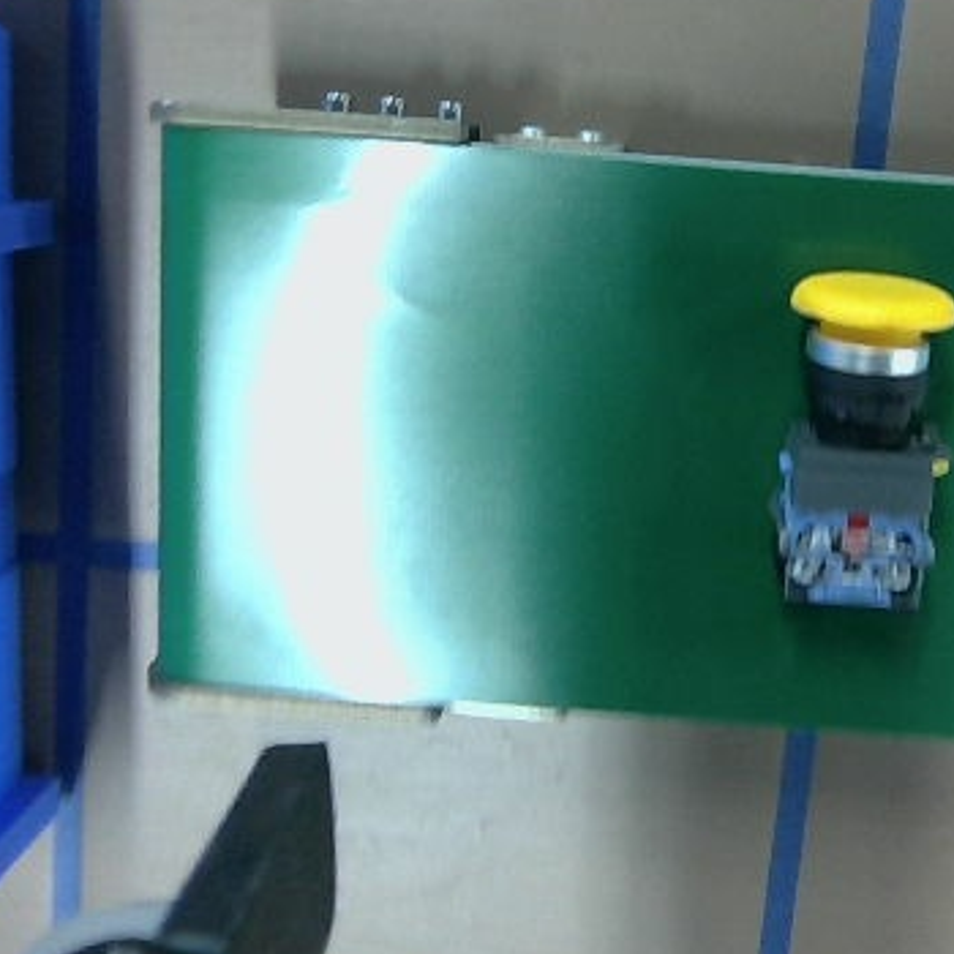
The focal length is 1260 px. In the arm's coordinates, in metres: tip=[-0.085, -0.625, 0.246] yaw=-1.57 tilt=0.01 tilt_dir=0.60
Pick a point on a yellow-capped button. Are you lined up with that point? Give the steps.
Yellow-capped button: at (887, 309)
Spot straight below the gripper: (688, 465)
Error right in the image ~ 0.049 m
Error up in the image ~ 0.042 m
Image right, in the arm's axes = (cos(yaw), sin(yaw)) = (cos(-1.57), sin(-1.57)) = (0.001, -1.000)
Image up, in the arm's axes = (-sin(yaw), cos(yaw)) = (1.000, 0.001)
Move = error right * image right + error up * image up = 0.049 * (0.001, -1.000) + 0.042 * (1.000, 0.001) = (0.042, -0.049) m
Goal = tip + move = (-0.085, -0.625) + (0.042, -0.049) = (-0.043, -0.674) m
Length of the move = sqrt(0.042**2 + (-0.049)**2) = 0.065 m
Lined up (within 0.02 m)? 0.065 >= 0.02, so no
